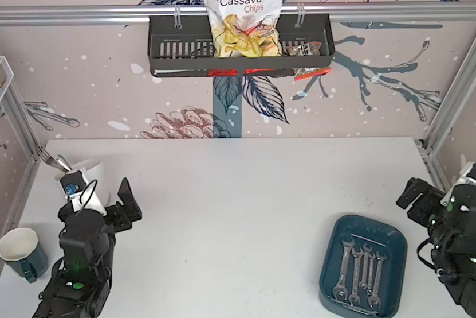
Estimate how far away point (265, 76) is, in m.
1.140
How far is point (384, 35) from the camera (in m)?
1.044
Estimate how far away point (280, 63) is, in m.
0.907
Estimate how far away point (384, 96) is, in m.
1.184
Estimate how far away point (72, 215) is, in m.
0.636
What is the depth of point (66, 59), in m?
1.077
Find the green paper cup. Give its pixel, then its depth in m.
(19, 247), 0.934 m
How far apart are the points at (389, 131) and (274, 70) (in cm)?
52.5
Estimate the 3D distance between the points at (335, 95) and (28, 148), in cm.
91.7
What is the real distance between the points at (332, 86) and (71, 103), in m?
0.737
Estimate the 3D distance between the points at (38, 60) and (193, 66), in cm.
44.1
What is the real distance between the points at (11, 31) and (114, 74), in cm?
25.9
